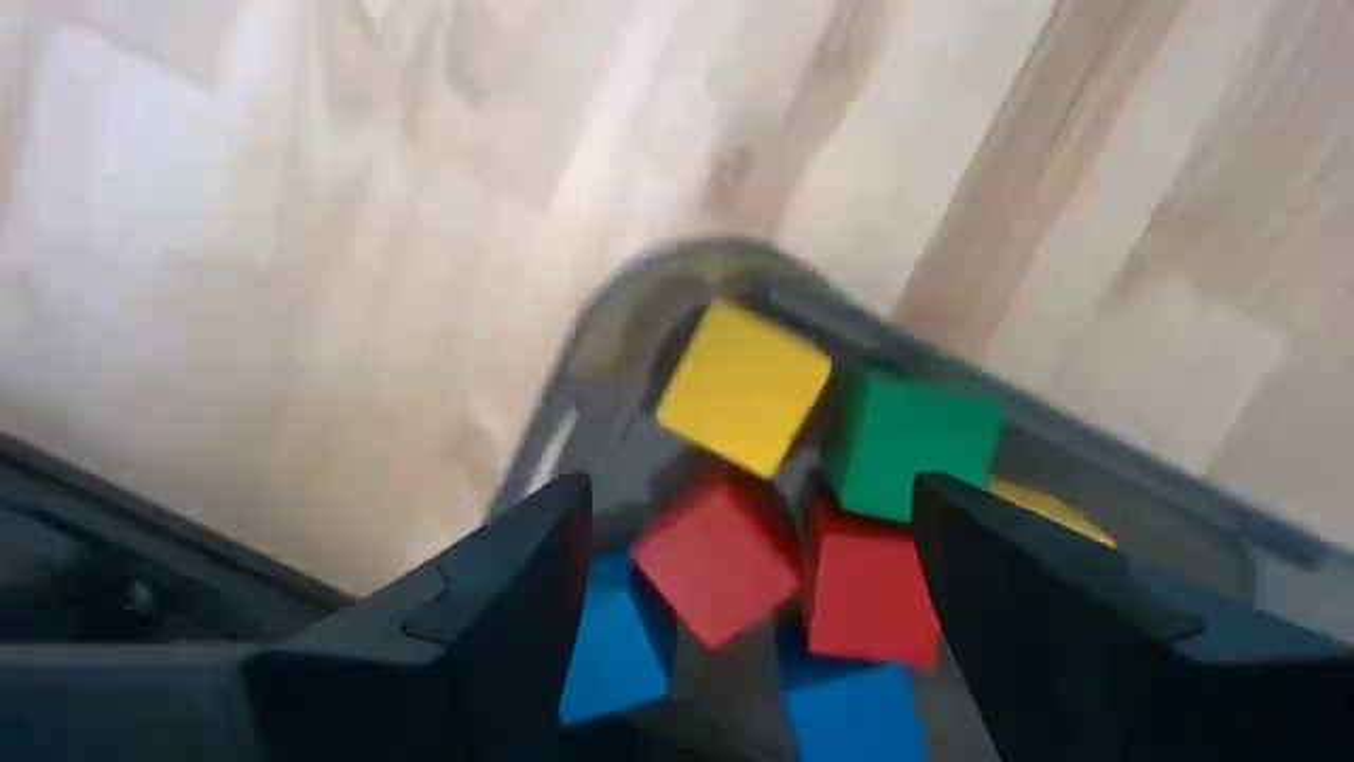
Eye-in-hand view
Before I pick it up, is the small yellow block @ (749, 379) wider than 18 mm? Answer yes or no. Yes.
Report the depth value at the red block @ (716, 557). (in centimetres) Around 16.1 cm.
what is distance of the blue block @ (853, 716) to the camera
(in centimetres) Around 16.3 cm.
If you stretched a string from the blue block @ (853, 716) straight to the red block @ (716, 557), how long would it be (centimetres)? Around 5.1 cm.
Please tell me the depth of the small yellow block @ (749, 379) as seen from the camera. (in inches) Around 6.0 in.
